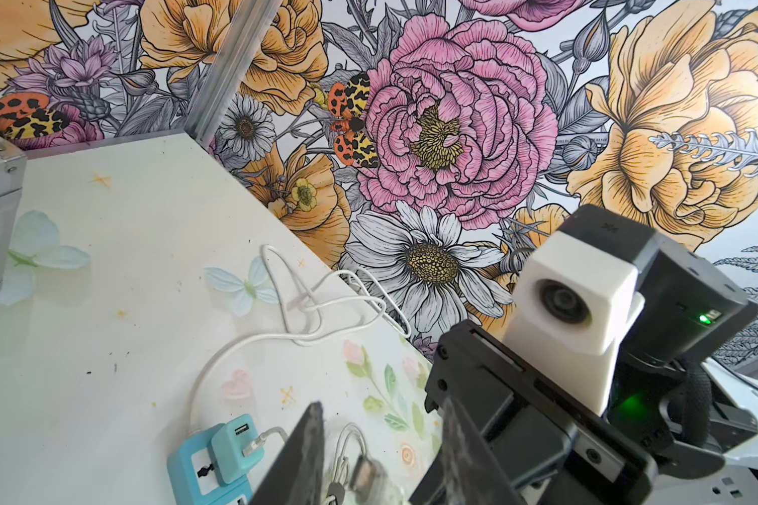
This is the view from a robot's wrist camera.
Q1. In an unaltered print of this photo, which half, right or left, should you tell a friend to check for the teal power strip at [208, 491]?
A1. Left

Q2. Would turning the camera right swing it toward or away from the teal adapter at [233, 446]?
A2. Away from

